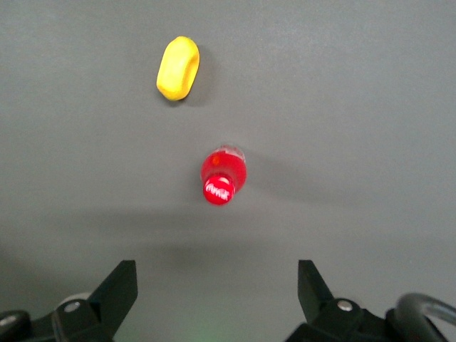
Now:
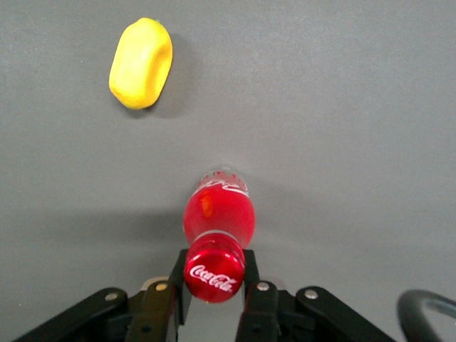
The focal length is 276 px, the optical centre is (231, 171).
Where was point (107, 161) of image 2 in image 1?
[152, 138]
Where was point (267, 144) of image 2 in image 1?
[267, 125]
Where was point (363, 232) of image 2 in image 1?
[340, 192]
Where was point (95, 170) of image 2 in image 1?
[143, 145]
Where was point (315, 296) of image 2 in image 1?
on the gripper
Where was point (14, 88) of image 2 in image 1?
[87, 86]
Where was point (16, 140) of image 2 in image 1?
[87, 123]
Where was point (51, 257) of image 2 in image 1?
[111, 208]
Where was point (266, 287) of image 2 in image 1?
on the gripper
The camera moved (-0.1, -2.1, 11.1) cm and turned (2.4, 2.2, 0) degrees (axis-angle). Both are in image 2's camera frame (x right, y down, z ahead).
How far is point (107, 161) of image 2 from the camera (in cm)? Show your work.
Match in image 1: (152, 138)
Lens distortion: small
With the camera's turn undone = (152, 138) rotated by (-2.4, -2.2, 0) degrees = (141, 149)
Disparity in x = 141 - 107 = 34 px
Pixels from centre = 141 - 231 = -90 px
Depth = (focal length * move right - pixels from centre * move ahead) / disparity = (276 * (-0.1) - (-90) * 11.1) / 34 = (-27.6 - (-999)) / 34 = 971.4 / 34 = 28.6 cm
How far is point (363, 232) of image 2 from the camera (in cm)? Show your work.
Match in image 1: (340, 192)
Lens distortion: small
With the camera's turn undone = (340, 192) rotated by (-2.4, -2.2, 0) degrees = (328, 203)
Disparity in x = 328 - 363 = -35 px
Pixels from centre = 328 - 231 = 97 px
Depth = (focal length * move right - pixels from centre * move ahead) / disparity = (276 * (-0.1) - 97 * 11.1) / (-35) = (-27.6 - 1076.7) / (-35) = -1104.3 / (-35) = 31.6 cm
